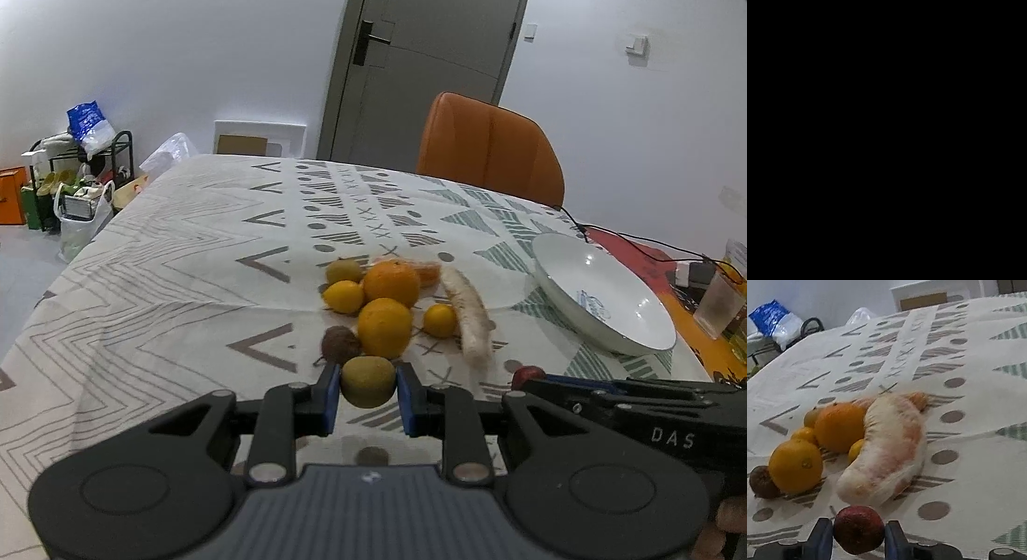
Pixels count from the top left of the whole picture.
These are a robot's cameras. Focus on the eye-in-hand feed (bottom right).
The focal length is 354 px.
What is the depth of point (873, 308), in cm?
175.8
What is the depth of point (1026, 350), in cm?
29.5
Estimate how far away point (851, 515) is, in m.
0.129
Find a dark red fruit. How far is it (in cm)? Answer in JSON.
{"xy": [859, 529], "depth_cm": 12.7}
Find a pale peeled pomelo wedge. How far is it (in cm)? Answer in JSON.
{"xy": [884, 450], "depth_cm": 21.5}
